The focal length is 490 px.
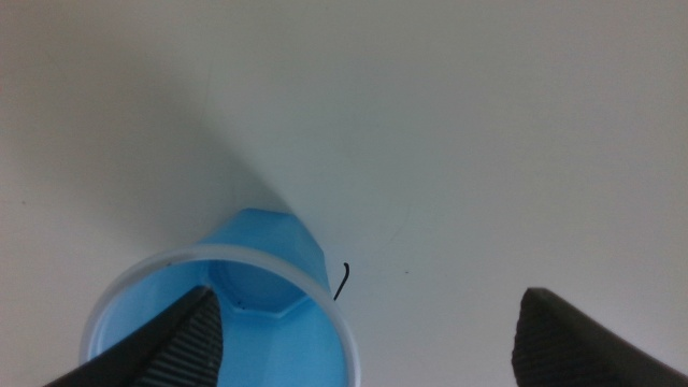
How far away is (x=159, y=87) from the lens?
193 millimetres

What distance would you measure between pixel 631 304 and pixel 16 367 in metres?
0.276

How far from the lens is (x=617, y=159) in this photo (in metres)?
0.201

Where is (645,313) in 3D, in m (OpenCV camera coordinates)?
(0.133, 0.053, 0.215)

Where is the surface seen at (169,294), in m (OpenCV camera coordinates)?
(-0.061, 0.036, 0.171)

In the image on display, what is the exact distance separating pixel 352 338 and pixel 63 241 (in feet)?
0.428

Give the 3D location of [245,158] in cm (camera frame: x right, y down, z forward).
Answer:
(-4.0, -1.4, 19.9)

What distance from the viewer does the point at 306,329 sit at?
0.205m

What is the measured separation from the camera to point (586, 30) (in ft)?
0.622

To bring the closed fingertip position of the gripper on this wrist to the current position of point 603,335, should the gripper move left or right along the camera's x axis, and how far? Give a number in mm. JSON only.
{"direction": "right", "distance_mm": 42}

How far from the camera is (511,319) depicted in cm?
21.6

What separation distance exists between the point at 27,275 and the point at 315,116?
5.63 inches

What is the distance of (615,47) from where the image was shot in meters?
0.191

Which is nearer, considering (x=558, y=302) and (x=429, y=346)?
(x=558, y=302)

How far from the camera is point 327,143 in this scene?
0.198 m

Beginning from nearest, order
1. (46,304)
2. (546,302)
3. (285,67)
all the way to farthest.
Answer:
(546,302)
(285,67)
(46,304)

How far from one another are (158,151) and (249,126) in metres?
0.039

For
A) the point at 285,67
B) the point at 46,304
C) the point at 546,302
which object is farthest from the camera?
the point at 46,304

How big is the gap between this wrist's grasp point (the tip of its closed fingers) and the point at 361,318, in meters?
0.102

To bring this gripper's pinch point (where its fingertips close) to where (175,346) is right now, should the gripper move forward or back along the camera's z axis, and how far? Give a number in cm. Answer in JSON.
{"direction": "back", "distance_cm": 2.8}

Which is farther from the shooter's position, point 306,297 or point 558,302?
point 306,297

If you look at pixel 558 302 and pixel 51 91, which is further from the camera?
pixel 51 91

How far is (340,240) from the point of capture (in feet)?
0.683

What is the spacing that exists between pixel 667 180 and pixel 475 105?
0.087 metres

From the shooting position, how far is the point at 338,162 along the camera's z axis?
7.89 inches

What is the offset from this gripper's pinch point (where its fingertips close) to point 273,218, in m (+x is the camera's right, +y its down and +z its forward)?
(-0.036, -0.021, 0.080)

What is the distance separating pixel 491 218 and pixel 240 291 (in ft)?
0.365
